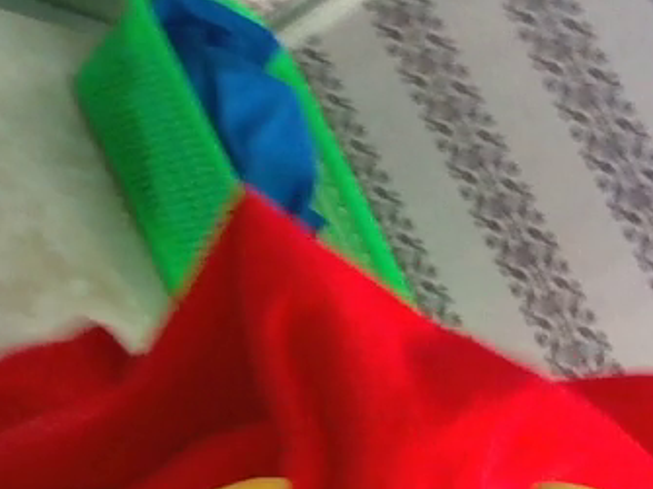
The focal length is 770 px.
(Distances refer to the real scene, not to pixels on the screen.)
* **Euclidean the spot at (390, 139)–the spot at (361, 39):** 11.7 cm
* **the spot at (576, 30) → the spot at (199, 16) length:** 40.3 cm
* **camera-to-spot at (498, 170) distance:** 81.8 cm
* **less depth (the spot at (390, 139) vs the spot at (0, 43)):** the spot at (0, 43)
* **the spot at (361, 39) distance from viewpoint:** 86.3 cm
* **the spot at (0, 43) / the spot at (381, 203) distance:** 43.8 cm
* **the spot at (199, 16)/the spot at (576, 30) farther from lens:** the spot at (576, 30)
